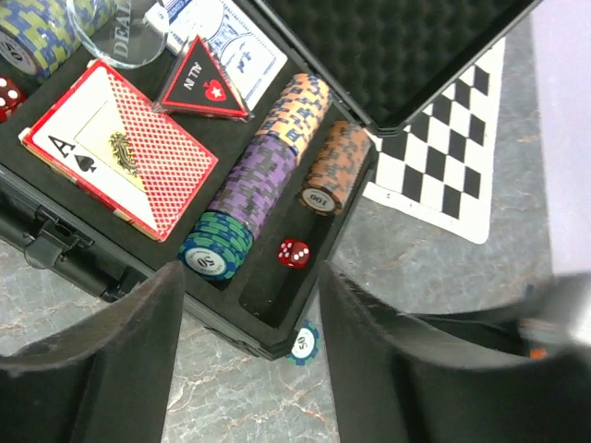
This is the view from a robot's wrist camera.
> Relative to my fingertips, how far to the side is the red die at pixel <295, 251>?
It comes to 1.2 inches right.
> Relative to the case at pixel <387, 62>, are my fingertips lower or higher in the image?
The fingertips are lower in the image.
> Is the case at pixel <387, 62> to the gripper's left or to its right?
Right, judging by the image.
